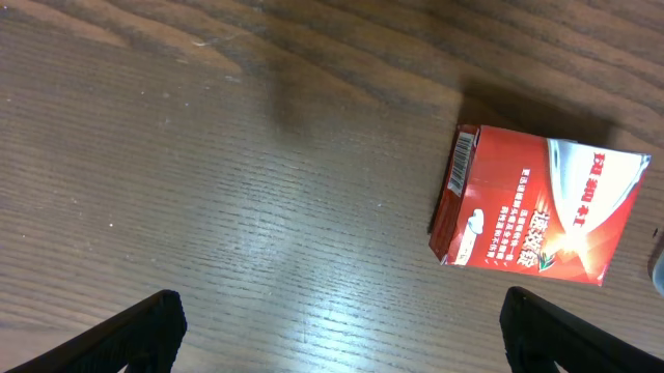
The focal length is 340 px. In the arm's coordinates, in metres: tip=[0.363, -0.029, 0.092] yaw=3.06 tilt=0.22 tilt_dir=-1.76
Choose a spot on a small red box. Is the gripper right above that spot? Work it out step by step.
Small red box: pixel (541, 192)
Spot straight below the gripper: (328, 203)
Error right in the image ≈ 0.100 m
Error up in the image ≈ 0.016 m
Image right, in the arm's axes = (cos(yaw), sin(yaw)) = (cos(3.06), sin(3.06)) = (-0.997, 0.082)
Image up, in the arm's axes = (-sin(yaw), cos(yaw)) = (-0.082, -0.997)
Move = error right · image right + error up · image up = 0.100 · (-0.997, 0.082) + 0.016 · (-0.082, -0.997) = (-0.101, -0.008) m
New position = tip + move = (0.363, -0.029) + (-0.101, -0.008) = (0.262, -0.037) m
Length of the move = √((-0.101)² + (-0.008)²) = 0.101 m
Lined up (within 0.02 m)? 0.101 ≥ 0.02, so no
